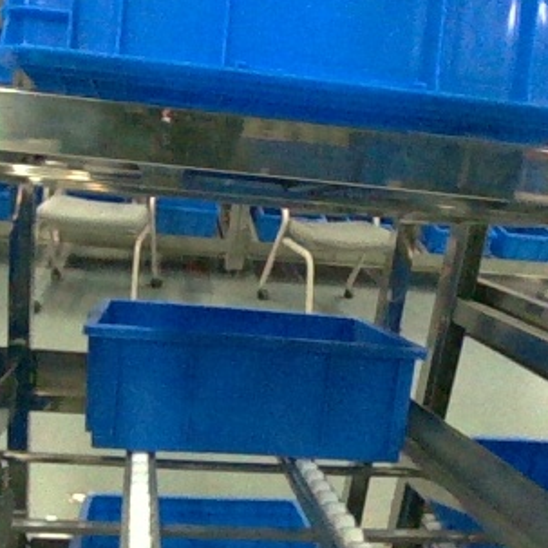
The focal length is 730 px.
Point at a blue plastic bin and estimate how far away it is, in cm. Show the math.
Location: (208, 378)
Opposite edges: (87, 373), (408, 388)
Size in the image = √((408 - 87)² + (388 - 373)²) = 321 px
Actual size ≈ 45.2 cm
Distance = focal length · actual size / size in the image = 730 · 45.2 / 321 = 102.8 cm
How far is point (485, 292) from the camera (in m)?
1.239
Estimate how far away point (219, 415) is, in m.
1.008
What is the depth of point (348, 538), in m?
0.786
